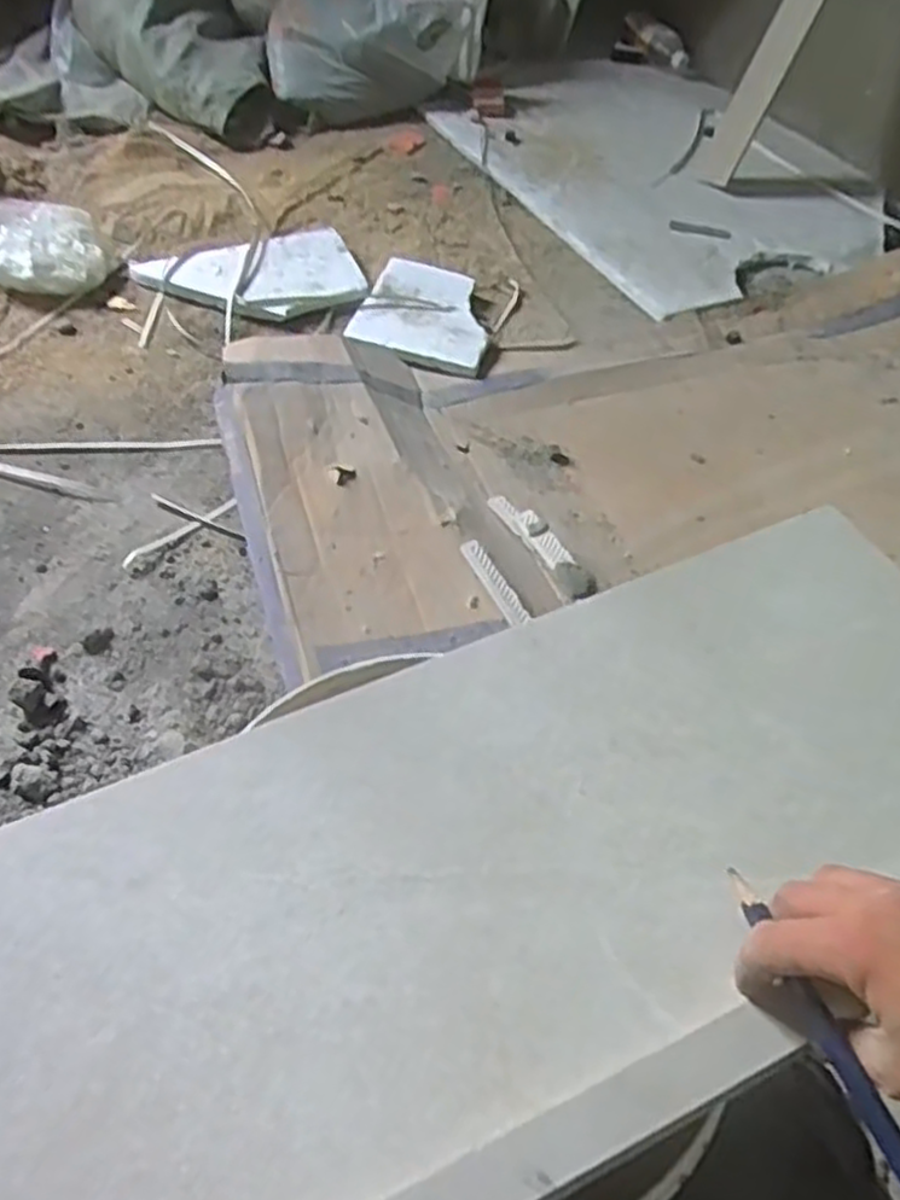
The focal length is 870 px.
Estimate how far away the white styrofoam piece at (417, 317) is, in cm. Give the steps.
Edges: (359, 306), (490, 345)
Physical span ~ 19.8 cm
Span in the image = sqrt((490 - 359)**2 + (345 - 306)**2) = 137 px
Distance from the camera = focal length * physical span / span in the image = 870 * 19.8 / 137 = 125.7 cm
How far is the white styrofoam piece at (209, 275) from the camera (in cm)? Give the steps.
Edges: (139, 284), (347, 248)
Physical span ~ 31.5 cm
Span in the image = sqrt((347 - 139)**2 + (284 - 248)**2) = 211 px
Distance from the camera = focal length * physical span / span in the image = 870 * 31.5 / 211 = 129.9 cm
